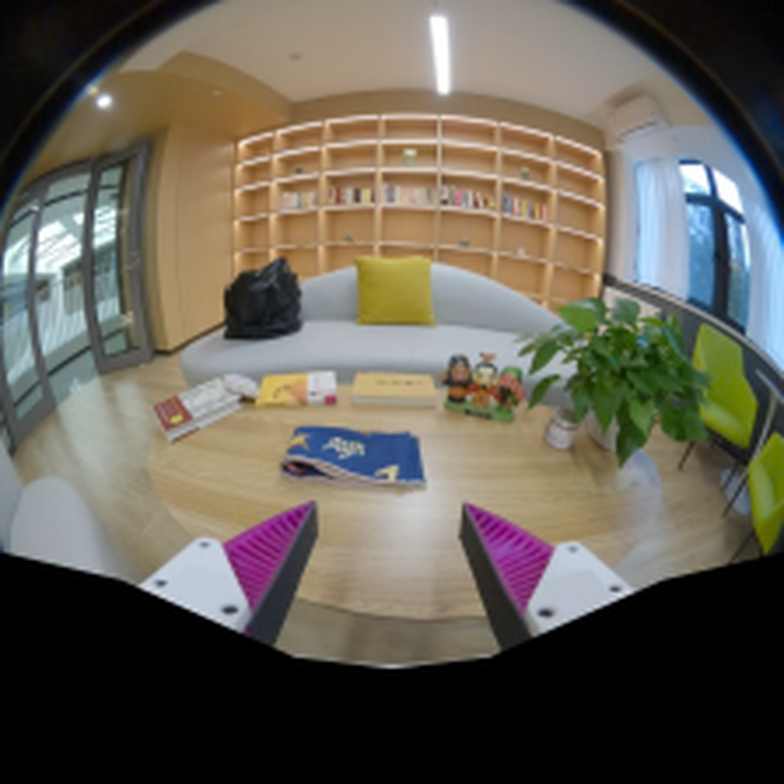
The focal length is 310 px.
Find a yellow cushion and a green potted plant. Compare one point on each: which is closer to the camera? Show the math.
Yellow cushion: at (386, 288), depth ≈ 151.5 cm
Green potted plant: at (635, 372), depth ≈ 41.1 cm
Compare the depths: 41.1 < 151.5
Closer to the camera: green potted plant
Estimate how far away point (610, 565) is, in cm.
31.6
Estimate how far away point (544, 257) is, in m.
2.62
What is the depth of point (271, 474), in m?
0.50
